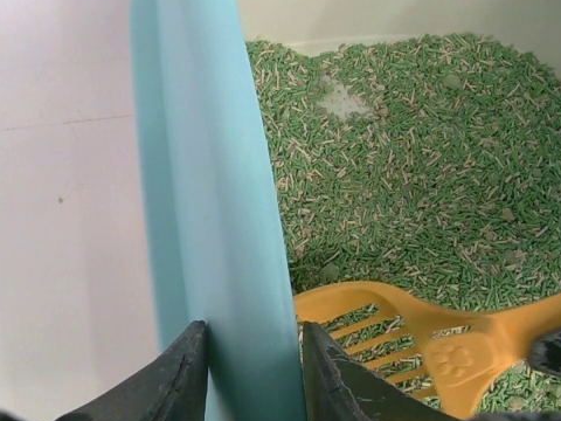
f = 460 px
The gripper's remaining advance to be level with the handle at pixel 528,323 is 1.7 cm.
Measured sideways from the fingers, the position of the handle at pixel 528,323 is 10.5 cm to the right.
Relative to the jaws, the side-to-side position of the yellow-orange slotted plastic scoop at pixel 465,361 is 8.3 cm to the right.
